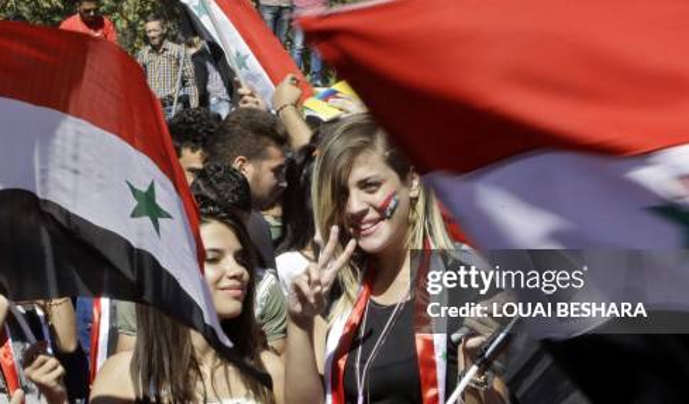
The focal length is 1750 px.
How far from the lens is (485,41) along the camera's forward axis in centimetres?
358

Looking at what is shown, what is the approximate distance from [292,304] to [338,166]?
574 mm

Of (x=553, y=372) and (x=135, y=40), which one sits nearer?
(x=553, y=372)

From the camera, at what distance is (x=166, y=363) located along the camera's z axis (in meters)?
4.98

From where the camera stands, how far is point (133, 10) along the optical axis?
24.8 meters

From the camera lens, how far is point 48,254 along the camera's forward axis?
502 cm

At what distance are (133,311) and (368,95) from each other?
2.43 m

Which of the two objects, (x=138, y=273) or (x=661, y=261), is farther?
(x=138, y=273)

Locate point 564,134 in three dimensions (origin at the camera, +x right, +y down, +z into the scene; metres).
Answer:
(0.45, -0.14, 3.58)

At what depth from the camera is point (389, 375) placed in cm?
502

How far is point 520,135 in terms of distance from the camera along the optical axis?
3606 mm

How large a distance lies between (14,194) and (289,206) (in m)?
2.45

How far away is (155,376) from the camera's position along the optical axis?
195 inches

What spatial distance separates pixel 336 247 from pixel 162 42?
11.2 metres

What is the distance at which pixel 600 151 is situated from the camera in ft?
11.8

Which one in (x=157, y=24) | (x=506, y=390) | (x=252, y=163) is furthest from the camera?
(x=157, y=24)

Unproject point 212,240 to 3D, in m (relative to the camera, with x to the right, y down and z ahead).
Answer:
(-0.40, 0.12, 5.34)

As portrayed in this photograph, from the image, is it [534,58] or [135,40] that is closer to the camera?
[534,58]

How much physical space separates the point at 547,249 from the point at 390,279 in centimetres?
160

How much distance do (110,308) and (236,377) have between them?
1263 mm

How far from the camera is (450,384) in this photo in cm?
494

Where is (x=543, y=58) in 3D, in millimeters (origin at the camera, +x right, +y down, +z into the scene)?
(406, -293, 3580)

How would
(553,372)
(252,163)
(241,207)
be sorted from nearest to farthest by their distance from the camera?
(553,372) → (241,207) → (252,163)
